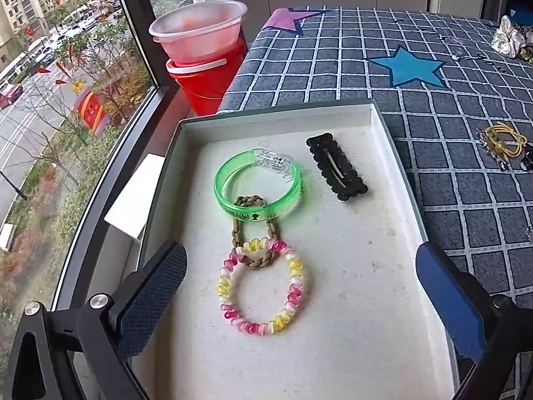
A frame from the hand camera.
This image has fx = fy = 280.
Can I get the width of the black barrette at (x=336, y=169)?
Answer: It measures about 29 mm.
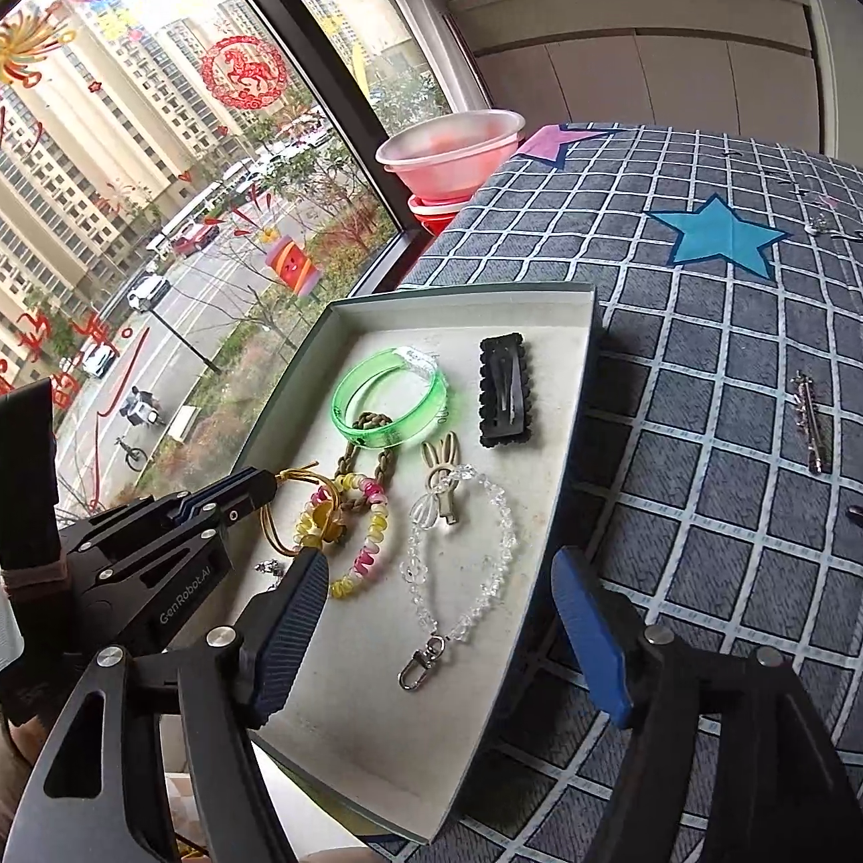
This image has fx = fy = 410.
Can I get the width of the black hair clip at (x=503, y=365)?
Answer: It measures about 29 mm.
